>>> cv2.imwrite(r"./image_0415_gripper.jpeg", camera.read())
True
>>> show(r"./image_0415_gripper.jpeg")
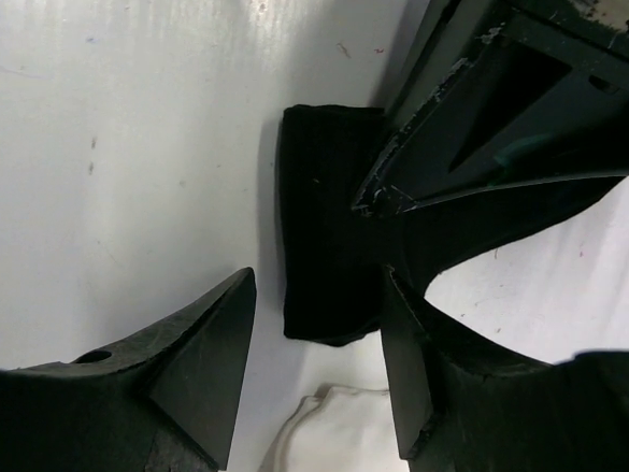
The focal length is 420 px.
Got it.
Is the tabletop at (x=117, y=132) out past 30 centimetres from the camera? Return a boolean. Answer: false
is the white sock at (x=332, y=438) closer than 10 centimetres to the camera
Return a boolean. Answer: false
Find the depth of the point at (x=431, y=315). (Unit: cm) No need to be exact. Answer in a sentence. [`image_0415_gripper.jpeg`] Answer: Its depth is about 10 centimetres.
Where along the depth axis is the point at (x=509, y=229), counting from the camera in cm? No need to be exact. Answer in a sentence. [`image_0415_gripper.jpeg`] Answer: I'd estimate 20 centimetres.
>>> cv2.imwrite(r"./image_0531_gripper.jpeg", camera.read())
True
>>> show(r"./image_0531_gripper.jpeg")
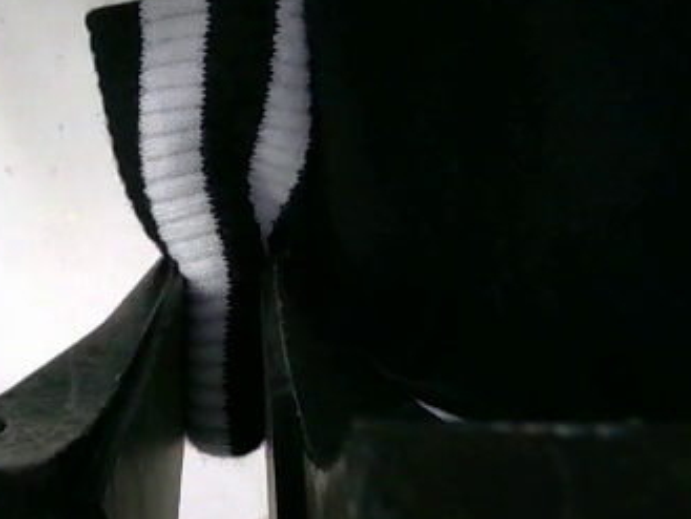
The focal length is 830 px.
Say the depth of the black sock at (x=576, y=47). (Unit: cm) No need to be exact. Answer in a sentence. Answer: That's 11 centimetres.
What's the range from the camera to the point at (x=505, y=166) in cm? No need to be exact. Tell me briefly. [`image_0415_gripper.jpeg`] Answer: 13 centimetres or so.
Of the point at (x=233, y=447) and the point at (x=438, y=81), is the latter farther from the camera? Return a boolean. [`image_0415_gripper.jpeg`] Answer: false
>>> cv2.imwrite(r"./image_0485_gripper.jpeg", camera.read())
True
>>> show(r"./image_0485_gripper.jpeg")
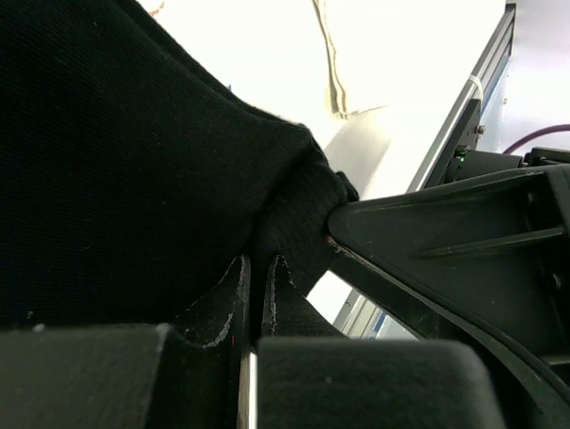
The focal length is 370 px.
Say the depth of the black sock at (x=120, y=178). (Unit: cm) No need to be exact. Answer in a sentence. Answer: The black sock at (x=120, y=178) sits about 10 centimetres away.
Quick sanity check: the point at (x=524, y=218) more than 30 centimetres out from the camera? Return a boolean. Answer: false
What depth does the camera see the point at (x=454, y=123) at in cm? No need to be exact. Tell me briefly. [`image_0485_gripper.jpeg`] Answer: Roughly 39 centimetres from the viewpoint.
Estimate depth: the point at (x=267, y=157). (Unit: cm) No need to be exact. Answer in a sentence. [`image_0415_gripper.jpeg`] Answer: The camera is 15 centimetres from the point at (x=267, y=157).
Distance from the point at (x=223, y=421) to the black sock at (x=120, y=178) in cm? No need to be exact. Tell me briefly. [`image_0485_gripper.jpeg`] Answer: About 7 centimetres apart.
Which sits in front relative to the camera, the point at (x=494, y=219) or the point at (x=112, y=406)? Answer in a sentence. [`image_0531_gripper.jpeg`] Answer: The point at (x=112, y=406) sits closer.
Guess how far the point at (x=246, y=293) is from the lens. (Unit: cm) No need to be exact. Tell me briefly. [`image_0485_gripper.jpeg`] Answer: 10 centimetres, roughly.
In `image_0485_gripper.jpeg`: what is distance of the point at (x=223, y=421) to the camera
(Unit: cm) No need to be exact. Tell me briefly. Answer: Roughly 7 centimetres from the viewpoint.
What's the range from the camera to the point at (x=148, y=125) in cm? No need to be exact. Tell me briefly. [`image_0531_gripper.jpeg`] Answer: Estimated at 12 centimetres.
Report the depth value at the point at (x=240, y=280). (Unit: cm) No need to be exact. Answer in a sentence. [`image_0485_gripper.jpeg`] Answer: The camera is 11 centimetres from the point at (x=240, y=280).
